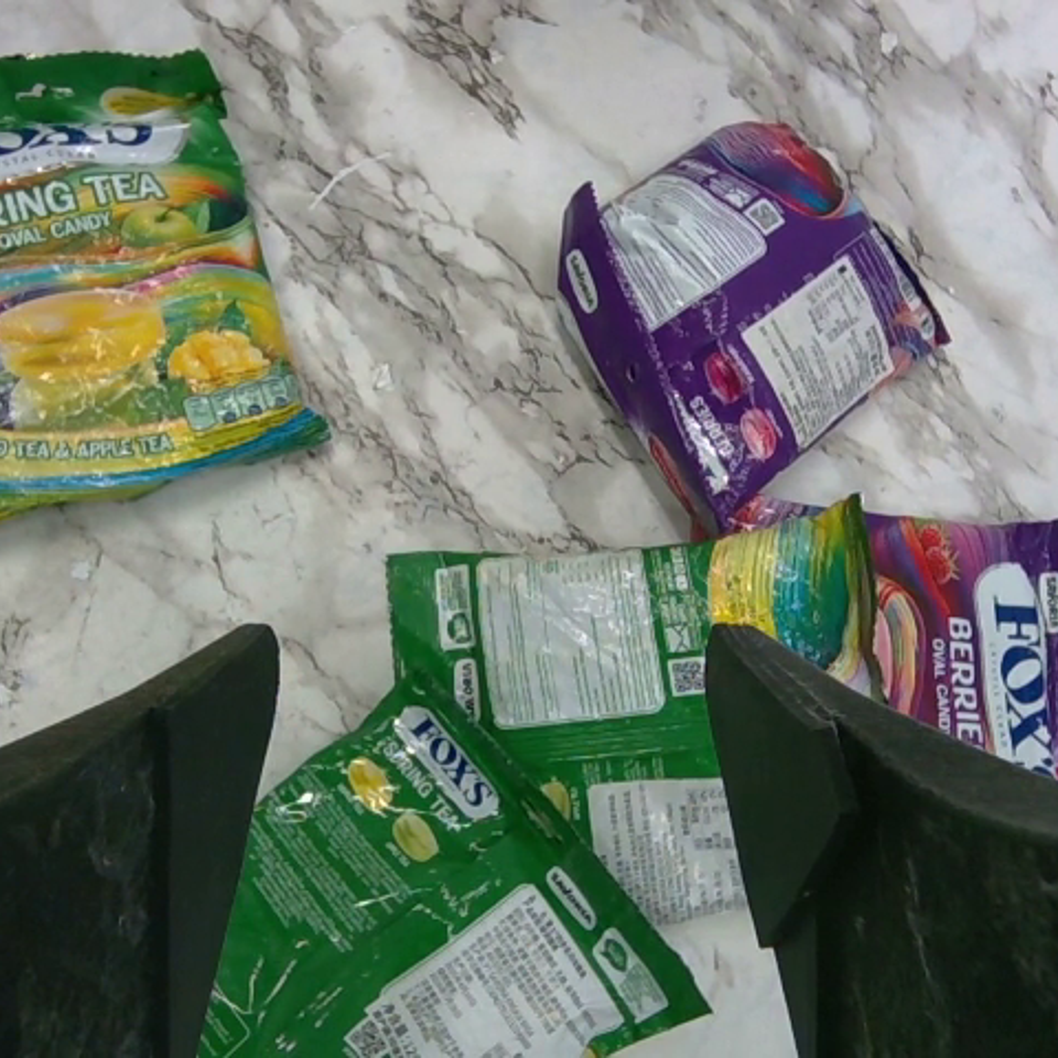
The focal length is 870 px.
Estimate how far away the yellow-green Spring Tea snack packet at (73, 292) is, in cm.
29.3
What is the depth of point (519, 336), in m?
0.33
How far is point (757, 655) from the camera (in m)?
0.12
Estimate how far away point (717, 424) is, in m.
0.31
